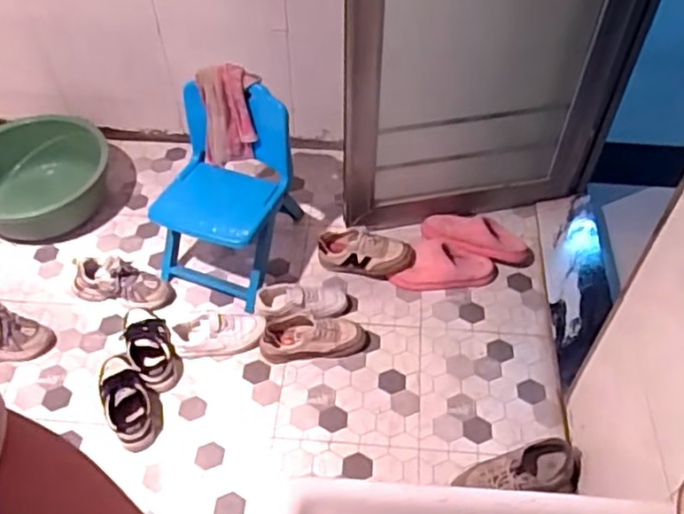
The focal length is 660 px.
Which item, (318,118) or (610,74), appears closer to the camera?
(610,74)

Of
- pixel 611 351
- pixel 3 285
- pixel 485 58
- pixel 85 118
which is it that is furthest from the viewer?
pixel 85 118

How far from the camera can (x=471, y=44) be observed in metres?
1.451

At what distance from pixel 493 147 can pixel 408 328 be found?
488mm

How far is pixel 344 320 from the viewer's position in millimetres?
1528

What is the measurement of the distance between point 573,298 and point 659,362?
0.398 metres

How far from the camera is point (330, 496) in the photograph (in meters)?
0.530

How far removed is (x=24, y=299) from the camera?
5.295 ft

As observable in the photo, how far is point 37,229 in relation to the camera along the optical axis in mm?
1744

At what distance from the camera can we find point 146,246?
171.7 centimetres

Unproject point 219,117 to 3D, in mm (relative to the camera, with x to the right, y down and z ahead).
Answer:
(-275, -313, 1472)

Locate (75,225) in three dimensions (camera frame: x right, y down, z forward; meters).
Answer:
(-0.725, -0.086, 1.789)

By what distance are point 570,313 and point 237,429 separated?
2.690 ft

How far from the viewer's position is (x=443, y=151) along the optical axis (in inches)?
62.64

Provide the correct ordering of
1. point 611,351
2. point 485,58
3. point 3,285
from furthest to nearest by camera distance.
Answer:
point 3,285, point 485,58, point 611,351

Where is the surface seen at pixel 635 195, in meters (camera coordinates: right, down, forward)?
(0.859, -0.180, 1.922)

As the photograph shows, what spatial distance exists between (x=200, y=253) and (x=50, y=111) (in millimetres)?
673

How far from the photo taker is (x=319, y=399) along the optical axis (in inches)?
56.03

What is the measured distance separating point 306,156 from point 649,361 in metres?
1.107

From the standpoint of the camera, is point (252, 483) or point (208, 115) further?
point (208, 115)

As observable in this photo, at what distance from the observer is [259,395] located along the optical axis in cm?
143.0

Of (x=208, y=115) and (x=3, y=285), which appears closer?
(x=208, y=115)

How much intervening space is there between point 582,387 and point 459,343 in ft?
0.978
